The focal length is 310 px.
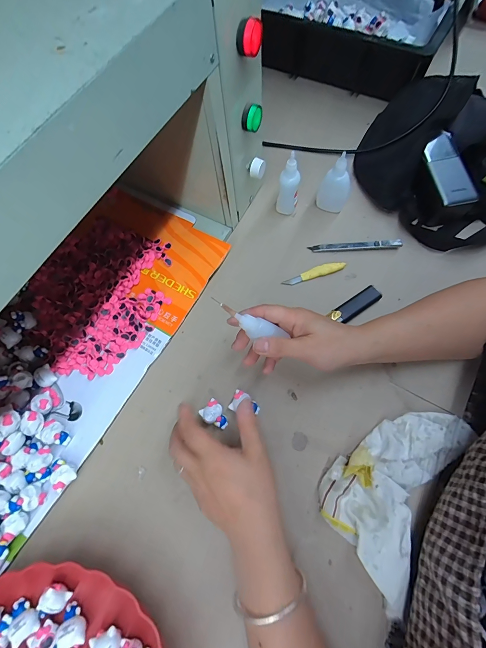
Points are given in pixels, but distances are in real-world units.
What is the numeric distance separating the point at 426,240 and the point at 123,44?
427 mm

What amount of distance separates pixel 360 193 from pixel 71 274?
17.93 inches

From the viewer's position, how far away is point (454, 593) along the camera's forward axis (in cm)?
23.1

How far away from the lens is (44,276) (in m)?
0.446

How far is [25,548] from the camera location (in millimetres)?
336

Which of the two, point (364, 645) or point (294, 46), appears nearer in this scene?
point (364, 645)

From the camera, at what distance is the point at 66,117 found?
7.20 inches

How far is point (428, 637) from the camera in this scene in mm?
246

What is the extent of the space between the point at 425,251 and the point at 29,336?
0.563 meters

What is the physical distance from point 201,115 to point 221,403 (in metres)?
0.318

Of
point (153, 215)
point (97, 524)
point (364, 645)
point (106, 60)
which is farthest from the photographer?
point (153, 215)

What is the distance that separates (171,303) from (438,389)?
1.166 ft

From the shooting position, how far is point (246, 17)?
27.9 cm

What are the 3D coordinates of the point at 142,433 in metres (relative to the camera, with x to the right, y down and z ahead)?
(-0.123, 0.134, 0.379)

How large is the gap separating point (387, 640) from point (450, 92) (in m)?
0.726

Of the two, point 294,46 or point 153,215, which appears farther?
point 294,46

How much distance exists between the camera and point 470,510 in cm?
26.0

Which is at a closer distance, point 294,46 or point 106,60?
point 106,60

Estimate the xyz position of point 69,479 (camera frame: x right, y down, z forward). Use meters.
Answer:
(-0.190, 0.170, 0.337)

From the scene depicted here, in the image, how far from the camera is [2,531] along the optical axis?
0.317 metres

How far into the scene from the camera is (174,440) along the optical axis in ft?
1.067

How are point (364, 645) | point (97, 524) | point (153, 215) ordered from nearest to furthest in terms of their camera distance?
point (364, 645), point (97, 524), point (153, 215)

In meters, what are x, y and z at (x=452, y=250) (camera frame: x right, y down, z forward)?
(0.301, -0.106, 0.444)
